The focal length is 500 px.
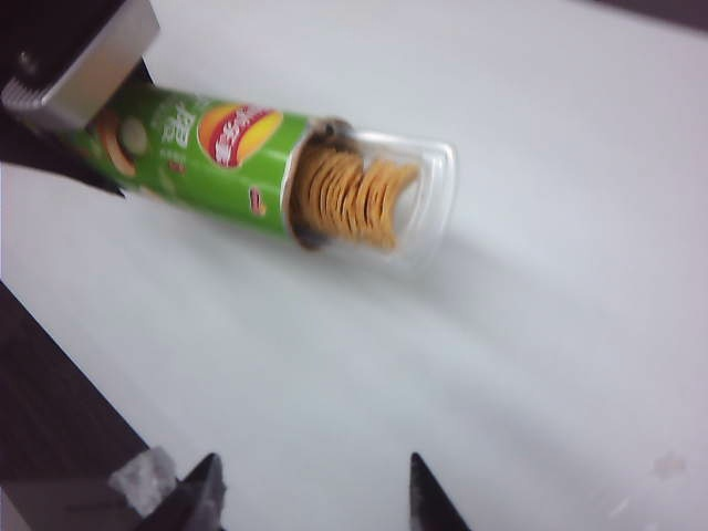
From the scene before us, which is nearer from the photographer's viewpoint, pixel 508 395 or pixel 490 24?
pixel 508 395

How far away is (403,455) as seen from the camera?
32.1cm

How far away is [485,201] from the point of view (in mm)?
355

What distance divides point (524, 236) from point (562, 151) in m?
0.067

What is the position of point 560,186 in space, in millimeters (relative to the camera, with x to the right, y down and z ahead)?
(136, -53, 343)

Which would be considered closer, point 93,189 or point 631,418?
point 631,418

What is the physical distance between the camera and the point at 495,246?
0.344 meters

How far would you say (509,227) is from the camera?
0.345 m

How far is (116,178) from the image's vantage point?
0.281m

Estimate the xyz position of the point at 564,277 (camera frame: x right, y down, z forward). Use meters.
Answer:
(0.132, 0.009, 0.325)

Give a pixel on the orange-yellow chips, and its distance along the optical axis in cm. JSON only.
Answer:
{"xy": [347, 199], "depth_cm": 21.8}

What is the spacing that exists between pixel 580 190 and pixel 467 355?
13.4cm

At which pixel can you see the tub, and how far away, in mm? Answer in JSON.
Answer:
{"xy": [210, 149], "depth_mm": 234}

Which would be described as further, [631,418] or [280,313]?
[280,313]

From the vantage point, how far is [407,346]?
34.0cm

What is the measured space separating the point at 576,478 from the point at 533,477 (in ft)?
0.077

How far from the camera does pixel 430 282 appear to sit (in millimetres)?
349

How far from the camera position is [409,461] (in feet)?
1.046

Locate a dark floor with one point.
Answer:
(44, 408)

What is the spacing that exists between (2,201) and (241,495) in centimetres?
38.3

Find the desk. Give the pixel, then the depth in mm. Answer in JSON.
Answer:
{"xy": [520, 355], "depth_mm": 318}

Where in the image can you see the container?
[415,206]
